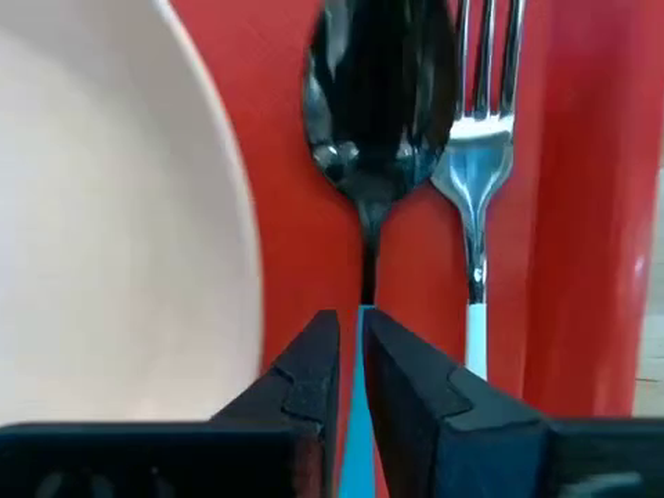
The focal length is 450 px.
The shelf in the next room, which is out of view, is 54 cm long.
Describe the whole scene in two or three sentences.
A red tray holds a shiny metal spoon with a blue handle and a metal fork with a pale handle, lying side by side. A large, round white dish fills the left side of the view. The dark jaws of a gripper reach in from the bottom, near the spoon's handle.
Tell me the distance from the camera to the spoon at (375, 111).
12.7 cm.
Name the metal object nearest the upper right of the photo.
A fork
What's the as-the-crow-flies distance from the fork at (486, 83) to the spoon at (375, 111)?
3.2 cm.
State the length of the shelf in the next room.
54 cm
